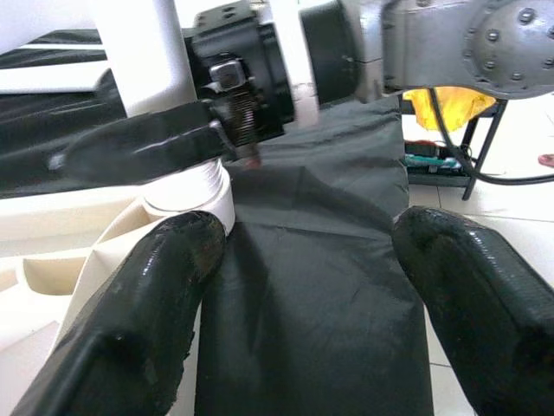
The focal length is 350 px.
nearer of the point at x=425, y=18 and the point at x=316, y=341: point at x=425, y=18
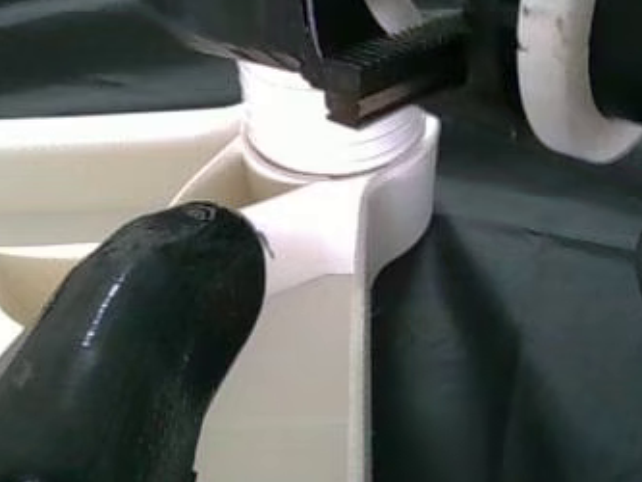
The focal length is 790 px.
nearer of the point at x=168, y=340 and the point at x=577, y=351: point at x=168, y=340
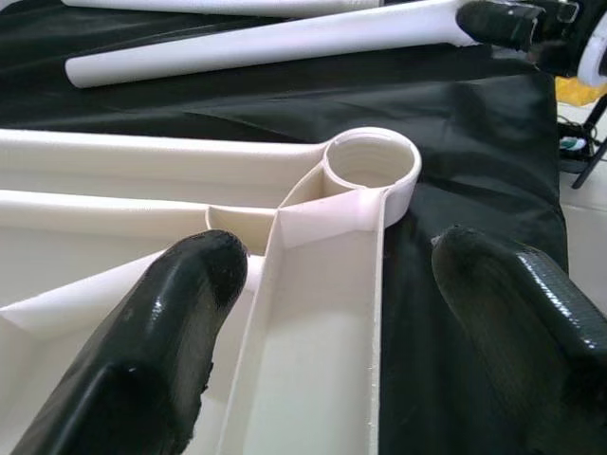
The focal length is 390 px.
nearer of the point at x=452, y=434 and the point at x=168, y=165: point at x=452, y=434
